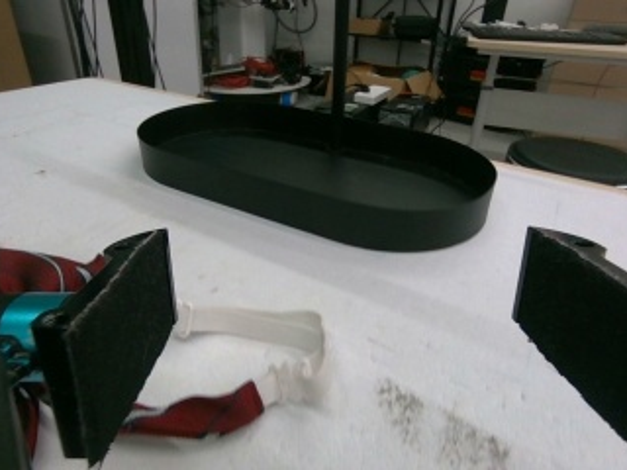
How much extra depth does the spot at [494, 94] have over the spot at [259, 269]?
1: 229.1 inches
2: 28.5 inches
3: 57.1 inches
4: 114.4 inches
Answer:
3
Answer this for the image: the spot at [108, 380] closer to the camera than the spot at [451, 181]?
1: No
2: Yes
Answer:
2
How far is the spot at [618, 132] from where the picture was taken?
1: 65.5 inches
2: 39.6 inches
Answer:
1
In this picture, how far from the camera is the spot at [34, 147]?
1: 8.1 inches
2: 15.3 inches
Answer:
2
is the spot at [612, 292] further away than 5 inches from cam
1: No
2: Yes
Answer:
1
Kindly provide the distance between the spot at [618, 132] and the spot at [108, 380].
1: 37.1 inches
2: 80.3 inches
3: 173.8 inches
Answer:
2
